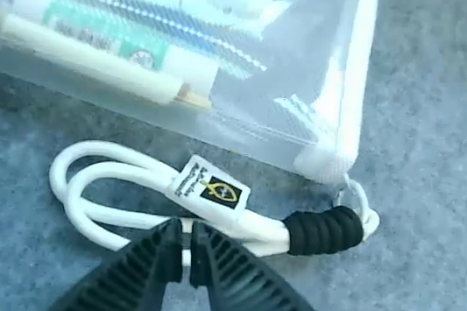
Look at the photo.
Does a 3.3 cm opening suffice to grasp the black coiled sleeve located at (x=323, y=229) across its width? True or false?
true
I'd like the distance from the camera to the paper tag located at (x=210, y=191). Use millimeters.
It's 144 mm away.
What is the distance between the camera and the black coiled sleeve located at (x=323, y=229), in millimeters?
Somewhere near 150 mm.
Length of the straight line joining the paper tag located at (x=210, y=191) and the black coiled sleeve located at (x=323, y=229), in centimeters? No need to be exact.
It comes to 5 cm.
